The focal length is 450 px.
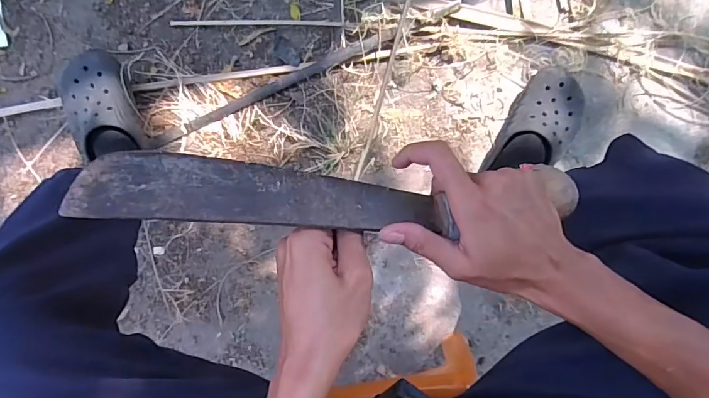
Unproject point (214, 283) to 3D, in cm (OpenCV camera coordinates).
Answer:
(-26.3, 15.9, 83.9)

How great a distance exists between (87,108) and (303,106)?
374mm

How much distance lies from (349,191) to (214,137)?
575mm

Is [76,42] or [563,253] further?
[76,42]

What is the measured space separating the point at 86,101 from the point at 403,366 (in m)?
0.73

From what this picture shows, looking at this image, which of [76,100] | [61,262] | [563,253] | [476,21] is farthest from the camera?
[476,21]

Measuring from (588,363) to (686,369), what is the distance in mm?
114

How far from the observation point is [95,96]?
2.526 ft

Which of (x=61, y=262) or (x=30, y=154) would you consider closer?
(x=61, y=262)

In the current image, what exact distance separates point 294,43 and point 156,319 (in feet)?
1.92

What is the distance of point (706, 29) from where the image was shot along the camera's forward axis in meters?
0.87

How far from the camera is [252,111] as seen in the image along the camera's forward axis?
84.3cm

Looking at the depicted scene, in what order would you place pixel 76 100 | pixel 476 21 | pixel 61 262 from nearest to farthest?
1. pixel 61 262
2. pixel 76 100
3. pixel 476 21

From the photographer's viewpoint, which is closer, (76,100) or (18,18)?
(76,100)

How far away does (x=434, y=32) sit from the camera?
2.827 ft

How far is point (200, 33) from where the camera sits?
880mm

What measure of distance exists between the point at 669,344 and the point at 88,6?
3.463 ft

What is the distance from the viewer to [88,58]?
761 mm

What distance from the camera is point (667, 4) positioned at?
2.863 feet

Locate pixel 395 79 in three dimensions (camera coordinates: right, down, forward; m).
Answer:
(0.079, -0.234, 0.873)

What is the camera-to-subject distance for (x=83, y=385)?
359 mm

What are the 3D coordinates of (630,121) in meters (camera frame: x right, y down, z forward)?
(0.533, -0.150, 0.865)

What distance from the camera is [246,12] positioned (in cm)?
88.6
